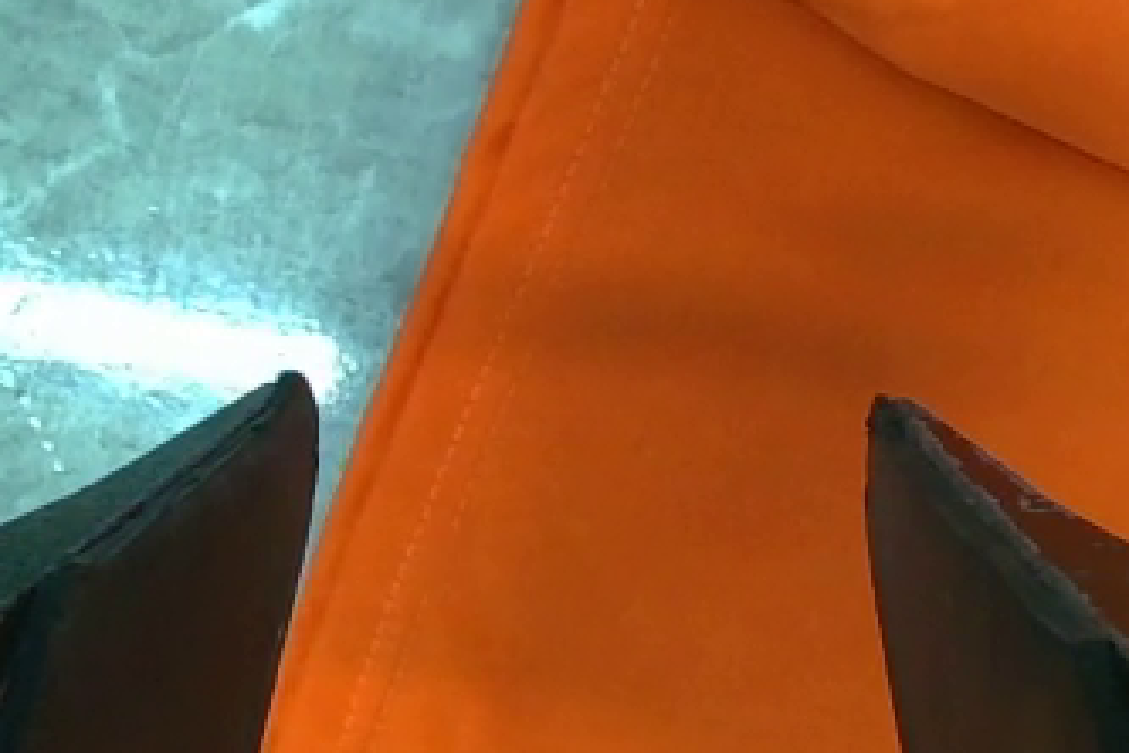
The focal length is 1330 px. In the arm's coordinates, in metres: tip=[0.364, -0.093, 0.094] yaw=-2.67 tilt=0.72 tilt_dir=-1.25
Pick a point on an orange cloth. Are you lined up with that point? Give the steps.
Orange cloth: pixel (1113, 25)
Spot straight below the gripper: (547, 286)
Error right in the picture ≈ 0.094 m
Error up in the picture ≈ 0.045 m
Picture right, in the arm's axes = (cos(yaw), sin(yaw)) = (cos(-2.67), sin(-2.67)) = (-0.891, -0.454)
Picture up, in the arm's axes = (-sin(yaw), cos(yaw)) = (0.454, -0.891)
Move = error right * picture right + error up * picture up = 0.094 * (-0.891, -0.454) + 0.045 * (0.454, -0.891) = (-0.063, -0.083) m
Goal = tip + move = (0.364, -0.093) + (-0.063, -0.083) = (0.301, -0.176) m
Distance to move = sqrt((-0.063)^2 + (-0.083)^2) = 0.104 m
Lined up (within 0.02 m)? 0.104 >= 0.02, so no
